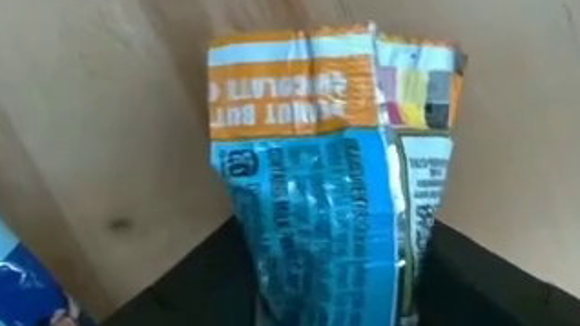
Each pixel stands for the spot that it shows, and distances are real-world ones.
Point (61, 190) from point (445, 297), distance?
=> 6.7 centimeters.
Point (424, 255) from point (15, 82), distance?
=> 7.1 centimeters.
Point (179, 130) from point (92, 237), distance?
=> 2.7 centimeters.
Tell me if point (429, 112) is farther away than point (92, 237).
=> Nope.
Estimate the distance between the camera and point (424, 255).
=> 9.0 centimeters.
depth of point (61, 190)
=> 10.4 centimeters.
What's the distance to point (445, 297) from the camera position?
=> 8.6 centimeters.
